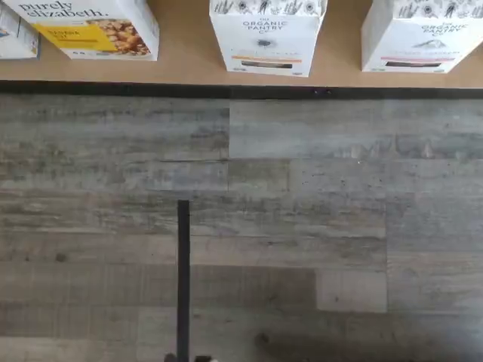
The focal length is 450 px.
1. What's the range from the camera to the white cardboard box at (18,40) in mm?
Estimated at 630 mm.
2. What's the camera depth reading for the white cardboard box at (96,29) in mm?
About 569 mm from the camera.
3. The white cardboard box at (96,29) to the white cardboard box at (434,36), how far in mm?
It comes to 404 mm.
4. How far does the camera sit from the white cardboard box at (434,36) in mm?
Maybe 524 mm.
